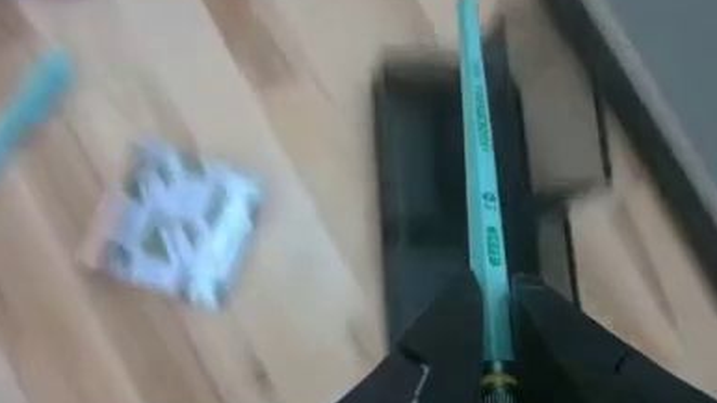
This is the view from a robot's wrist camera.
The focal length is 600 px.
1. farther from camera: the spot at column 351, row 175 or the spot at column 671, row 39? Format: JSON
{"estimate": "spot at column 671, row 39"}
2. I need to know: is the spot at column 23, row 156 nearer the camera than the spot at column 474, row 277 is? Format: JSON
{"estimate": false}
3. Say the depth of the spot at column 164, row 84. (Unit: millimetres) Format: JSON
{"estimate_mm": 374}
